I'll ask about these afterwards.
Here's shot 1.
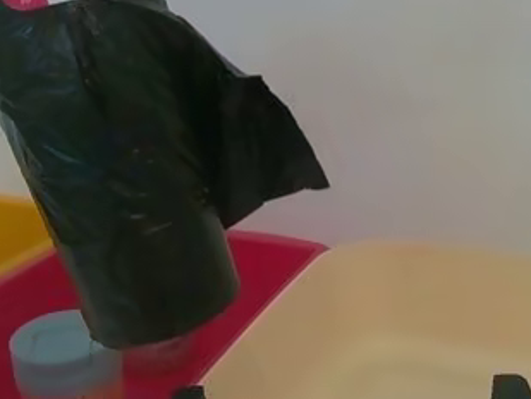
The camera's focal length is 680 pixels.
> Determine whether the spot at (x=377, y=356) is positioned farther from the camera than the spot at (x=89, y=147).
Yes.
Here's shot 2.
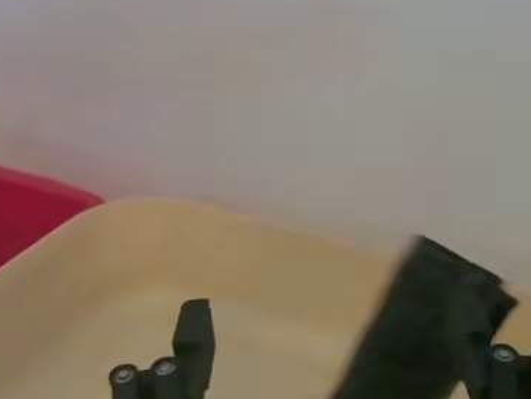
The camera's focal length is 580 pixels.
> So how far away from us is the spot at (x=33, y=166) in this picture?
~51.9 centimeters.
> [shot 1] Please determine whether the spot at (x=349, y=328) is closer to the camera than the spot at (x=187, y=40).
No.
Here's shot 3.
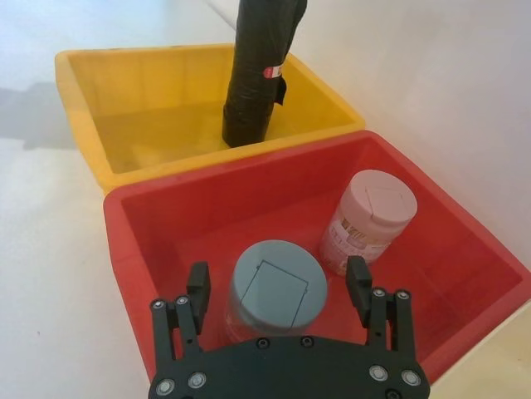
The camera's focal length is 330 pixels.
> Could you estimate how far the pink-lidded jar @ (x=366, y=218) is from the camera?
~21.5 centimeters.
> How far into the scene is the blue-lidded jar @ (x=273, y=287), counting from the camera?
~16.1 centimeters.
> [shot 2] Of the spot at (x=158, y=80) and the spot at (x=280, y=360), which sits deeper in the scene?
The spot at (x=158, y=80).
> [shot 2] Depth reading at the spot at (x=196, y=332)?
~16.6 centimeters.
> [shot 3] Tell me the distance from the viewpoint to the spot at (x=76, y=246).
~24.3 centimeters.
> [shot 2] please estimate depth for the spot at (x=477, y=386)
~14.8 centimeters.
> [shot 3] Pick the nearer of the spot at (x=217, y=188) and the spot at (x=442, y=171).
The spot at (x=217, y=188).
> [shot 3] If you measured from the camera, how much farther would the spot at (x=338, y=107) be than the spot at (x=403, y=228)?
~10.1 centimeters.
